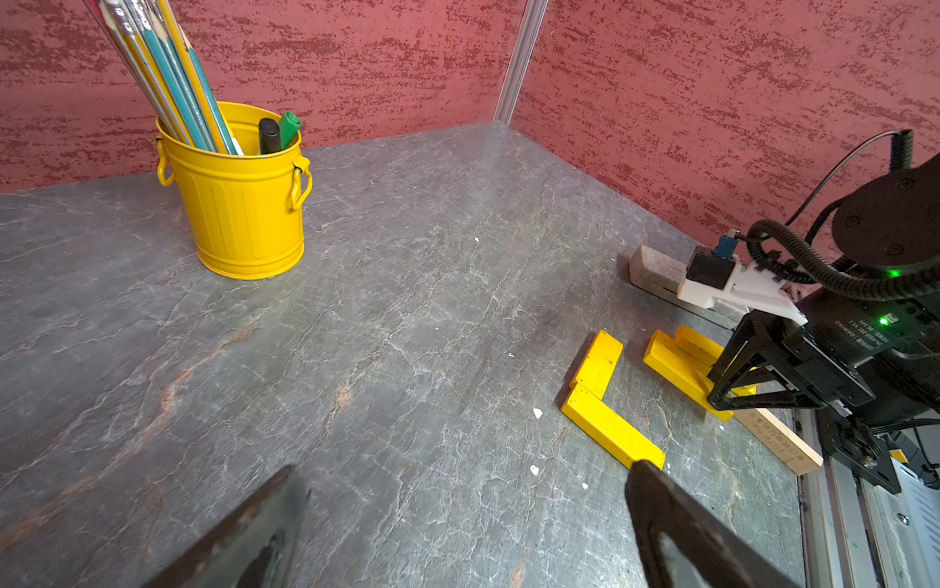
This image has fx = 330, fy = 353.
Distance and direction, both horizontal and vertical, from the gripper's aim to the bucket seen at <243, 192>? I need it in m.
0.175 metres to the left, 0.036 metres up
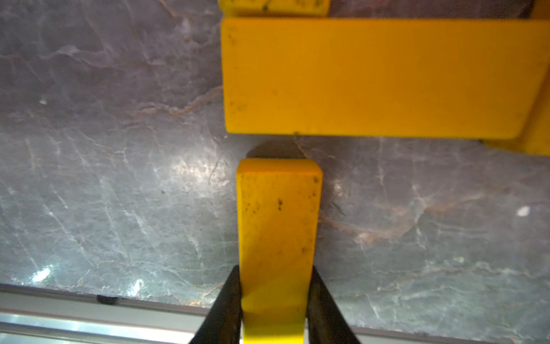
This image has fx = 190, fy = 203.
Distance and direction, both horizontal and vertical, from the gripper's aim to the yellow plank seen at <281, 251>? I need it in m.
0.003 metres to the right, 0.031 metres up
